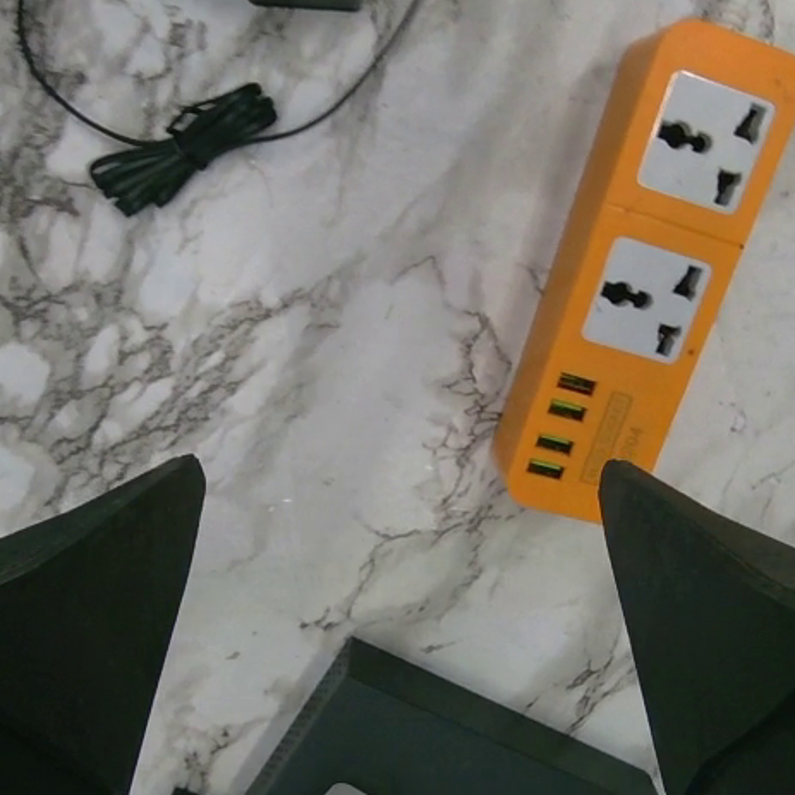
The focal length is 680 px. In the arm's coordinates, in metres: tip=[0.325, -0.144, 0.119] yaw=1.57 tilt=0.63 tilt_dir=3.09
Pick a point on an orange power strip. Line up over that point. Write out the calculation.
Orange power strip: at (658, 265)
Where the gripper would land: (404, 375)
Gap right in the picture ≈ 0.080 m
Gap up in the picture ≈ 0.042 m
Picture right, in the arm's axes = (cos(yaw), sin(yaw)) = (cos(1.57), sin(1.57)) = (0.001, 1.000)
Picture up, in the arm's axes = (-sin(yaw), cos(yaw)) = (-1.000, 0.001)
Move = gap right * picture right + gap up * picture up = 0.080 * (0.001, 1.000) + 0.042 * (-1.000, 0.001) = (-0.042, 0.080) m
Target = tip + move = (0.325, -0.144) + (-0.042, 0.080) = (0.283, -0.064) m
Length of the move = sqrt((-0.042)^2 + 0.080^2) = 0.090 m
Lined up before moving (within 0.02 m)? 0.090 >= 0.02, so no
